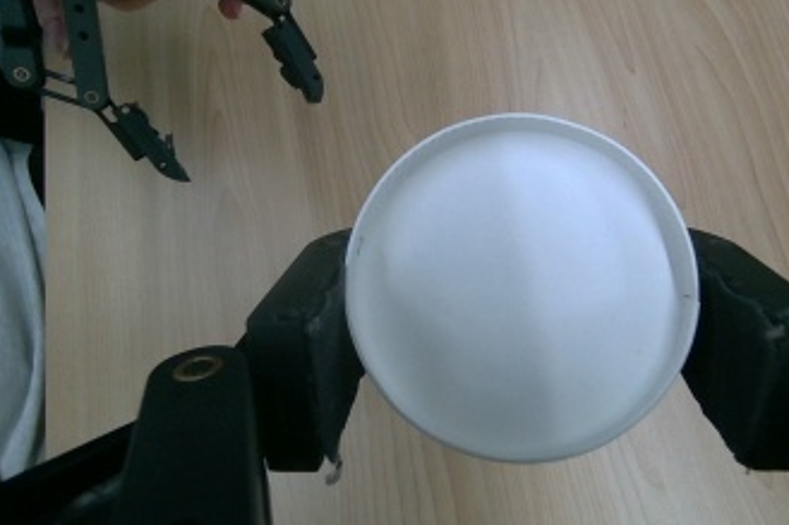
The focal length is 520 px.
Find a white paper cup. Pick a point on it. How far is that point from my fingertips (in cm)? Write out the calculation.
Where the fingertips would meet: at (515, 267), depth ≈ 11.2 cm
White paper cup: at (521, 269), depth ≈ 8.2 cm
Ahead = object depth - fingertip depth = 8.2 - 11.2 = -3.0 cm
Right of the fingertips ≈ -0.1 cm
Down from the fingertips ≈ -0.1 cm
Total distance = sqrt(ahead^2 + right^2 + down^2) = sqrt((-3.0)^2 + (-0.1)^2 + (-0.1)^2) = 3.0 cm
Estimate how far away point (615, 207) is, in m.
0.08
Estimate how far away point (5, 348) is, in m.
0.33
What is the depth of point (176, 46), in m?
0.38
